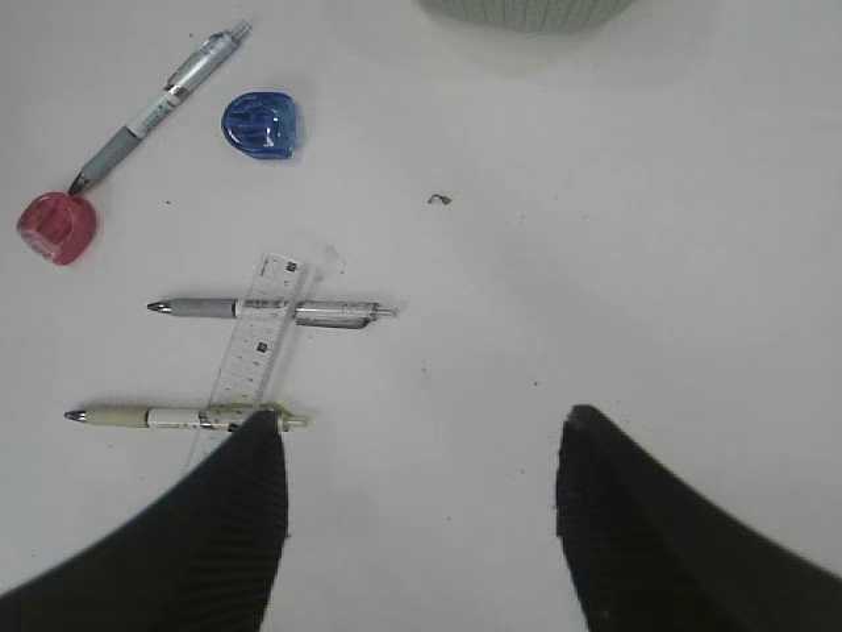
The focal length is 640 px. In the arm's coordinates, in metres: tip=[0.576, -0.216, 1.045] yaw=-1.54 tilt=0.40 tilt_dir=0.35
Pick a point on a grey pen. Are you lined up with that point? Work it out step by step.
Grey pen: pixel (220, 45)
Where the gripper would land: (467, 311)
Offset right in the image ≈ -0.148 m
Offset up in the image ≈ 0.159 m
Image right, in the arm's axes = (cos(yaw), sin(yaw)) = (cos(-1.54), sin(-1.54)) = (0.031, -1.000)
Image up, in the arm's axes = (-sin(yaw), cos(yaw)) = (1.000, 0.031)
Move = offset right * image right + offset up * image up = -0.148 * (0.031, -1.000) + 0.159 * (1.000, 0.031) = (0.154, 0.153) m
Goal = tip + move = (0.576, -0.216) + (0.154, 0.153) = (0.730, -0.063) m
Length of the move = sqrt(0.154^2 + 0.153^2) = 0.217 m
Lined up (within 0.02 m)? 0.217 >= 0.02, so no
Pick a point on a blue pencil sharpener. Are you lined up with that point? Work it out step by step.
Blue pencil sharpener: pixel (258, 121)
Where the gripper would land: (467, 311)
Offset right in the image ≈ -0.121 m
Offset up in the image ≈ 0.111 m
Image right, in the arm's axes = (cos(yaw), sin(yaw)) = (cos(-1.54), sin(-1.54)) = (0.031, -1.000)
Image up, in the arm's axes = (-sin(yaw), cos(yaw)) = (1.000, 0.031)
Move = offset right * image right + offset up * image up = -0.121 * (0.031, -1.000) + 0.111 * (1.000, 0.031) = (0.107, 0.124) m
Goal = tip + move = (0.576, -0.216) + (0.107, 0.124) = (0.683, -0.092) m
Length of the move = sqrt(0.107^2 + 0.124^2) = 0.164 m
Lined up (within 0.02 m)? 0.164 >= 0.02, so no
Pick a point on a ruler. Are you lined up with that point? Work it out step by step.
Ruler: pixel (261, 328)
Where the gripper would land: (467, 311)
Offset right in the image ≈ -0.121 m
Offset up in the image ≈ -0.009 m
Image right, in the arm's axes = (cos(yaw), sin(yaw)) = (cos(-1.54), sin(-1.54)) = (0.031, -1.000)
Image up, in the arm's axes = (-sin(yaw), cos(yaw)) = (1.000, 0.031)
Move = offset right * image right + offset up * image up = -0.121 * (0.031, -1.000) + (-0.009) * (1.000, 0.031) = (-0.013, 0.121) m
Goal = tip + move = (0.576, -0.216) + (-0.013, 0.121) = (0.563, -0.095) m
Length of the move = sqrt((-0.013)^2 + 0.121^2) = 0.122 m
Lined up (within 0.02 m)? 0.122 >= 0.02, so no
